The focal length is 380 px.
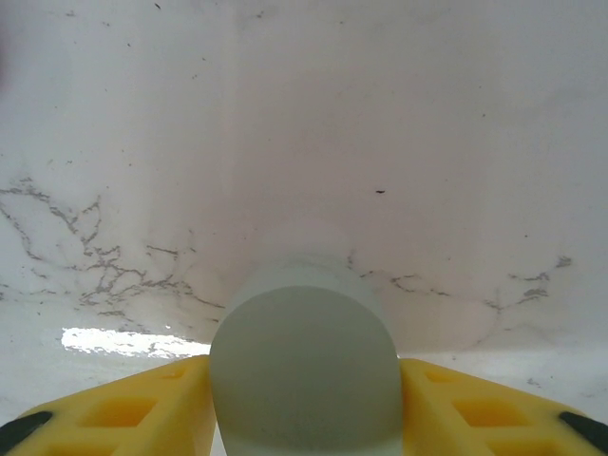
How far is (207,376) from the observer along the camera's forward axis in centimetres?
8.4

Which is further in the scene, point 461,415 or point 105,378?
point 105,378

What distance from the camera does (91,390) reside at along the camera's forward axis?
7.1 cm

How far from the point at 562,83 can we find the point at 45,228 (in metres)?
0.13

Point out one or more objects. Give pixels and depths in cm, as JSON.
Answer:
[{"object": "mint green case", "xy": [302, 371], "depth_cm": 7.8}]

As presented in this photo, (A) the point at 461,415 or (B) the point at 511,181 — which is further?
(B) the point at 511,181

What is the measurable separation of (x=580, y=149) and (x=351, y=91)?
0.177ft

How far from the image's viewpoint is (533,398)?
6.9cm

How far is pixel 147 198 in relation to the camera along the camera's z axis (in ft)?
0.30

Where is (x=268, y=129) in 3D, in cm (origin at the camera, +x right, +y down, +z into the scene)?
(-0.8, -2.3, 8.6)

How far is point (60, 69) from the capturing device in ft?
0.27

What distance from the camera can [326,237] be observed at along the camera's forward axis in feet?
0.30

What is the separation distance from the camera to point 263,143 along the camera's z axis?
87mm

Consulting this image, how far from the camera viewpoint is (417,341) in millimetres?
100

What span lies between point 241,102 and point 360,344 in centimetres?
5.9

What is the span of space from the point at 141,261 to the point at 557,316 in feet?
0.36

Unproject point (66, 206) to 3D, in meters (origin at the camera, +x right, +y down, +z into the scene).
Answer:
(-0.059, -0.006, 0.093)
